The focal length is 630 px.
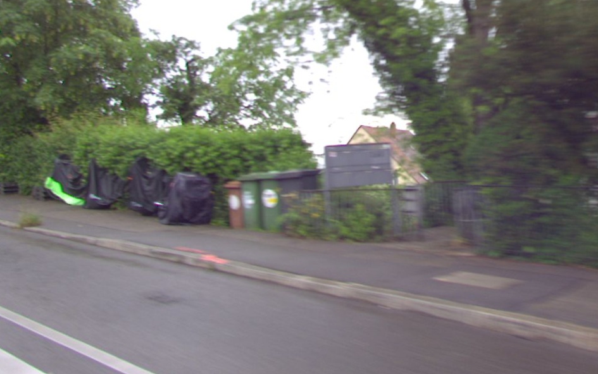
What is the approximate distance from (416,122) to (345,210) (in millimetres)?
3777

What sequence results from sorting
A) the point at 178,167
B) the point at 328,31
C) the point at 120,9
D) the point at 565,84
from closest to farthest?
1. the point at 565,84
2. the point at 178,167
3. the point at 328,31
4. the point at 120,9

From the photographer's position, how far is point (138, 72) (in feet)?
64.7

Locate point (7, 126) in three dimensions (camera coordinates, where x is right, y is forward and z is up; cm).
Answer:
(-851, 2042, 182)

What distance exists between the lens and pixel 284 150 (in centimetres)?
1216

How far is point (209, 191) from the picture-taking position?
12.2 m

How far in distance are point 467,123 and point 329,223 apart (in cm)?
505

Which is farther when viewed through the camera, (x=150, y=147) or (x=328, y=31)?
(x=328, y=31)

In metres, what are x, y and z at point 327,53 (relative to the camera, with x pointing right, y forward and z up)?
(0.69, 14.96, 3.09)

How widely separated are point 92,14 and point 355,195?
12749 mm

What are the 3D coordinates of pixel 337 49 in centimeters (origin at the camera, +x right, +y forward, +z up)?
(82, 1305, 279)

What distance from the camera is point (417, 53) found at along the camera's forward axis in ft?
41.7

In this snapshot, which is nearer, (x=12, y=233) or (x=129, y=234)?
(x=129, y=234)

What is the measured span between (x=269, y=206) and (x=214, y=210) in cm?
170

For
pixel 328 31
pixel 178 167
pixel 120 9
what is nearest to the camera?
pixel 178 167

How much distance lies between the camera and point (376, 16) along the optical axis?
503 inches

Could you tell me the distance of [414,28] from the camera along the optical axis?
43.7 ft

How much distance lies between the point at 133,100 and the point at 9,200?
4782 mm

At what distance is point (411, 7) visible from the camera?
40.3 ft

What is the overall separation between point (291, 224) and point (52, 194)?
8720mm

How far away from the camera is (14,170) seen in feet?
64.0

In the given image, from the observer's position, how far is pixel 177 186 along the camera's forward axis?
12064mm

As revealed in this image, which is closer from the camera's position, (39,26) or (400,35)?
(400,35)
